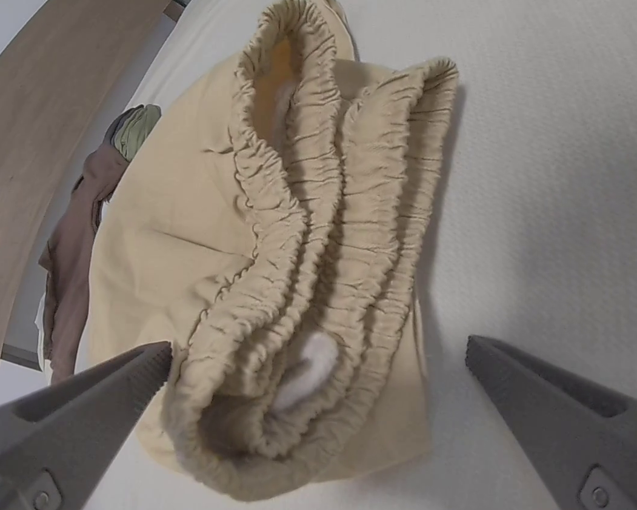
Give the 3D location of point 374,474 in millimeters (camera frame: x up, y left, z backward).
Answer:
(-69, -17, -90)

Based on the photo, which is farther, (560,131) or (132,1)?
(132,1)

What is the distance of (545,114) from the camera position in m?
0.077

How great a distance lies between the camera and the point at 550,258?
7.2 cm

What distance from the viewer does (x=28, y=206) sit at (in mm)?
695

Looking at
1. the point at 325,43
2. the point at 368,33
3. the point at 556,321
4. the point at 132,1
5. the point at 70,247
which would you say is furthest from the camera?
the point at 132,1

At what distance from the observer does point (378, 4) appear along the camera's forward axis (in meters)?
0.146

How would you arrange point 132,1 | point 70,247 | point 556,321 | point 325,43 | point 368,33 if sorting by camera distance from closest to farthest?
1. point 556,321
2. point 325,43
3. point 368,33
4. point 70,247
5. point 132,1

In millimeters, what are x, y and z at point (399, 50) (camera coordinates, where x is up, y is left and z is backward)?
(96, -39, -127)

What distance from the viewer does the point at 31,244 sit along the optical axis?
2.314 ft

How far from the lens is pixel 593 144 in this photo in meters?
0.066

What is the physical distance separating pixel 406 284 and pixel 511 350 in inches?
1.37

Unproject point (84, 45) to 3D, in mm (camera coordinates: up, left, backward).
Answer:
(679, 826, -766)

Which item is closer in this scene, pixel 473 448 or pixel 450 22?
pixel 473 448

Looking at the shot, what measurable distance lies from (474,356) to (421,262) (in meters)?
0.033

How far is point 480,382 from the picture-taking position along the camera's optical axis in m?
0.078

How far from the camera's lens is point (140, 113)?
0.450 meters

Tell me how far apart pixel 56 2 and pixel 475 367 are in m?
1.432

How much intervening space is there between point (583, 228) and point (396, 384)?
67mm

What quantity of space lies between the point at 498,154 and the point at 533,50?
0.043 metres

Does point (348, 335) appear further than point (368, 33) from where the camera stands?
No

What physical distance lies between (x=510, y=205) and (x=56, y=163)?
1.104 meters

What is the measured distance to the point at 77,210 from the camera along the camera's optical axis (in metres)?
0.419
